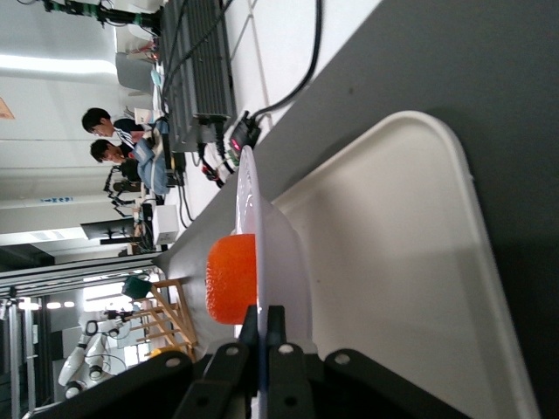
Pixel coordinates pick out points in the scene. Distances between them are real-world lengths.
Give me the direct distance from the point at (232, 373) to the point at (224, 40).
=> 49 cm
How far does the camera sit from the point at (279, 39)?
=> 33 cm
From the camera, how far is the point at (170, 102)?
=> 64 cm
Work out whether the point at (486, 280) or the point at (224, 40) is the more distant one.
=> The point at (224, 40)
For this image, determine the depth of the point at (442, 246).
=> 17 cm
